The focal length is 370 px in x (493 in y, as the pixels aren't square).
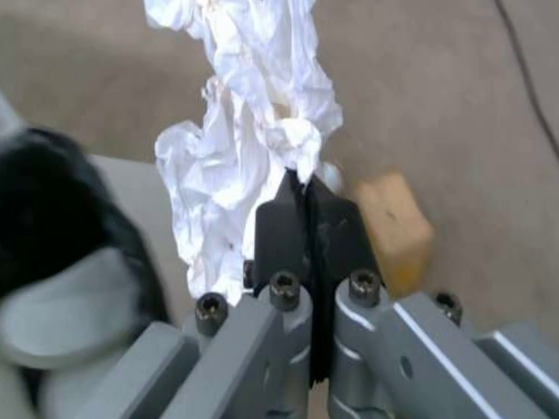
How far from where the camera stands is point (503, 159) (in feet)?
2.425

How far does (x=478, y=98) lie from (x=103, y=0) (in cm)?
139.4

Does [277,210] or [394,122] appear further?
[394,122]

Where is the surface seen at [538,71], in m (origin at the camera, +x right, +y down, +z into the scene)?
(0.582, -0.234, 0.832)

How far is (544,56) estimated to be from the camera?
848 millimetres

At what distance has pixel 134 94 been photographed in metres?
1.090

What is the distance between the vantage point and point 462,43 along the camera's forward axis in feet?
3.026

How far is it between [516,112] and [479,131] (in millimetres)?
87

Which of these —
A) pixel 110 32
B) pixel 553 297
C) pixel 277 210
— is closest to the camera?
pixel 277 210

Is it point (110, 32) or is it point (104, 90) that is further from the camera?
point (110, 32)

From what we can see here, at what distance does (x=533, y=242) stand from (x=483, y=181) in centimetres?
12.1

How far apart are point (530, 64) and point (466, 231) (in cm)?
39.9

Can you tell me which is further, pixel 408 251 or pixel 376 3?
pixel 376 3

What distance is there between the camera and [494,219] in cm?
68.3

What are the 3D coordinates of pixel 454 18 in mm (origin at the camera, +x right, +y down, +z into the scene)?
(465, -383, 976)

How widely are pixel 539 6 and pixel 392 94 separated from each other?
0.430m

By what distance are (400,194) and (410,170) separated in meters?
0.134

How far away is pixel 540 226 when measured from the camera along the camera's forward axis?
660 mm

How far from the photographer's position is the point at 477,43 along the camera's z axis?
2.994ft

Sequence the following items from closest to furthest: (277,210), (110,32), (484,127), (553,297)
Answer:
(277,210), (553,297), (484,127), (110,32)

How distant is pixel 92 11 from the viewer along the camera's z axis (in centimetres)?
142.0

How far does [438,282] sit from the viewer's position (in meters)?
0.644

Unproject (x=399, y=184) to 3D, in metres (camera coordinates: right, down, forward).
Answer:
(0.217, -0.034, 0.670)
